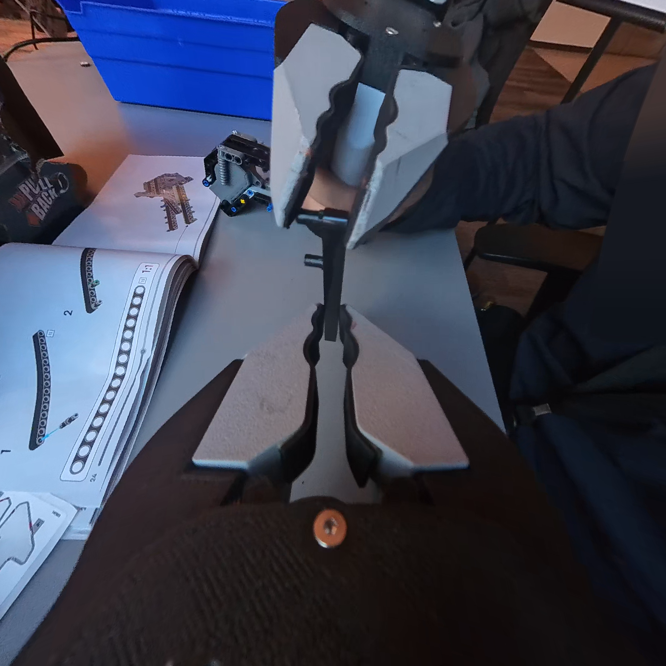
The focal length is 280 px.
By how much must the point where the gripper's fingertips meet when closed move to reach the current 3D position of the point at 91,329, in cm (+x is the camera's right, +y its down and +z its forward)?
(-16.1, 1.2, 3.5)

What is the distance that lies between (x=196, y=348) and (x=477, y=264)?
150.5cm

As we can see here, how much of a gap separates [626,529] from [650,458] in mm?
52

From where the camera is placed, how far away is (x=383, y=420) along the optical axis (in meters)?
0.074

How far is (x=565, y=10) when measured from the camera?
3.477 meters

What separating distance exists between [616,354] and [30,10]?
154.74 inches

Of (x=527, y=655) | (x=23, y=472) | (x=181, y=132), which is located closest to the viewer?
(x=527, y=655)

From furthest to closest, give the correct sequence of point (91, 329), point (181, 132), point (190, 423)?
point (181, 132), point (91, 329), point (190, 423)

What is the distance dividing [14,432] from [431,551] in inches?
9.15

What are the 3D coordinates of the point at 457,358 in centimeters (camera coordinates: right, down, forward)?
(9.6, 2.0, 21.5)

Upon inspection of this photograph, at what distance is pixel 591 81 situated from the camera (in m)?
3.084

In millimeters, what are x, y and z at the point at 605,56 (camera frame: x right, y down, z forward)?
(3513, -3566, 3598)

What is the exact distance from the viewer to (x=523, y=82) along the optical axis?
3147 millimetres

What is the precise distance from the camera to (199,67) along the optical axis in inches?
15.06

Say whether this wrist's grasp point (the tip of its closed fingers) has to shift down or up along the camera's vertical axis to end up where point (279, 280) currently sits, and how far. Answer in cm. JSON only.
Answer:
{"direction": "up", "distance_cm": 3.2}

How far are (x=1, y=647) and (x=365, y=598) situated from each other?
0.622ft

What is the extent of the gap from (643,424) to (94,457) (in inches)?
13.50

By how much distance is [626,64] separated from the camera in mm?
3409

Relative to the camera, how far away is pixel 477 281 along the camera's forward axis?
4.412 ft

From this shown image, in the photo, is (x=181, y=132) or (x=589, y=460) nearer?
(x=589, y=460)

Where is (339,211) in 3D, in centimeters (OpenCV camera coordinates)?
(0.2, -4.0, 9.1)

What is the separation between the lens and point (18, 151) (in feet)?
0.718

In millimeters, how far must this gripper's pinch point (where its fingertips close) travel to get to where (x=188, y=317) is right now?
132

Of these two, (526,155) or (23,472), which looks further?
(526,155)

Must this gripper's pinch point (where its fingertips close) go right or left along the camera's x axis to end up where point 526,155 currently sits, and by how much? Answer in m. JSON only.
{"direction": "right", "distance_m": 0.200}

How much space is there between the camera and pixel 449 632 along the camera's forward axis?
0.039 m

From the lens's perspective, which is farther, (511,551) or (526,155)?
(526,155)
